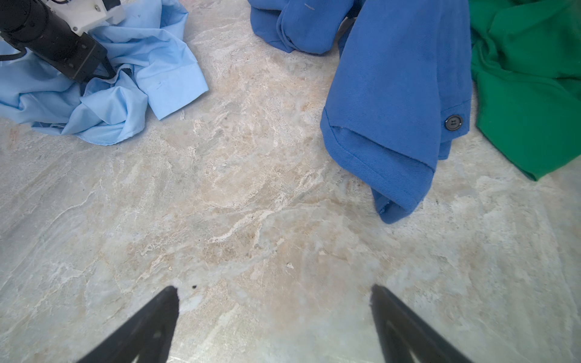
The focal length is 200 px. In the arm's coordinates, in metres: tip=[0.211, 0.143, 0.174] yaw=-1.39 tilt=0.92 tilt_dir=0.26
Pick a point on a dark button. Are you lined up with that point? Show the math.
Dark button: pixel (453, 122)
Spot straight below the gripper: (290, 288)
Error right in the picture ≈ 0.230 m
Error up in the picture ≈ 0.189 m
Picture right, in the arm's axes = (cos(yaw), sin(yaw)) = (cos(-1.39), sin(-1.39)) = (0.180, -0.984)
Picture up, in the arm's axes = (-sin(yaw), cos(yaw)) = (0.984, 0.180)
Move = error right × picture right + error up × picture up = 0.230 × (0.180, -0.984) + 0.189 × (0.984, 0.180) = (0.227, -0.192) m
Target = tip + move = (0.211, 0.143) + (0.227, -0.192) = (0.438, -0.049) m
Distance to move = √(0.227² + (-0.192)²) = 0.297 m
Lined up (within 0.02 m)? 0.297 ≥ 0.02, so no
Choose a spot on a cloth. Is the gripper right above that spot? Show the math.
Cloth: pixel (157, 63)
Spot straight below the gripper: (290, 288)
Error right in the picture ≈ -0.227 m
Error up in the picture ≈ 0.342 m
Picture right, in the arm's axes = (cos(yaw), sin(yaw)) = (cos(-1.39), sin(-1.39)) = (0.180, -0.984)
Picture up, in the arm's axes = (-sin(yaw), cos(yaw)) = (0.984, 0.180)
Move = error right × picture right + error up × picture up = -0.227 × (0.180, -0.984) + 0.342 × (0.984, 0.180) = (0.296, 0.285) m
Target = tip + move = (0.211, 0.143) + (0.296, 0.285) = (0.507, 0.428) m
Distance to move = √(0.296² + 0.285²) = 0.411 m
Lined up (within 0.02 m)? 0.411 ≥ 0.02, so no
